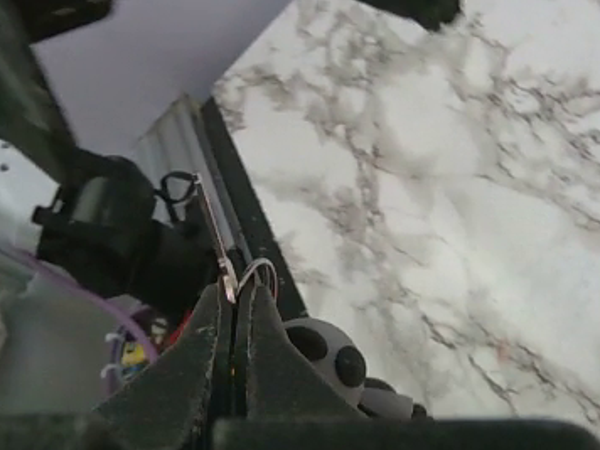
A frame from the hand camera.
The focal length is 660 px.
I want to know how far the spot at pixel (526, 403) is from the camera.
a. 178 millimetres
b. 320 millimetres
b. 320 millimetres
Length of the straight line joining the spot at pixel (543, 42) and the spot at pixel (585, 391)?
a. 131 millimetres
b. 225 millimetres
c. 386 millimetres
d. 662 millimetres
b. 225 millimetres
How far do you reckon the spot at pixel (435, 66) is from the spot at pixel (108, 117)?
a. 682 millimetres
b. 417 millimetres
b. 417 millimetres
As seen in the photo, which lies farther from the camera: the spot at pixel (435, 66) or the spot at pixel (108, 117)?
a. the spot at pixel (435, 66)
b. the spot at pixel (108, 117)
b. the spot at pixel (108, 117)
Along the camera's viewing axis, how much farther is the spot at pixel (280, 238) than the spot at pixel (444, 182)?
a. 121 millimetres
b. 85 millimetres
b. 85 millimetres
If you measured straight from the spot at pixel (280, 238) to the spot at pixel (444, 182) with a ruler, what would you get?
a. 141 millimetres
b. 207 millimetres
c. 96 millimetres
a. 141 millimetres
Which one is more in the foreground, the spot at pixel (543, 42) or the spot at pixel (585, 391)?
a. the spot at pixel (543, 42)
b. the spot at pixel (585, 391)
b. the spot at pixel (585, 391)
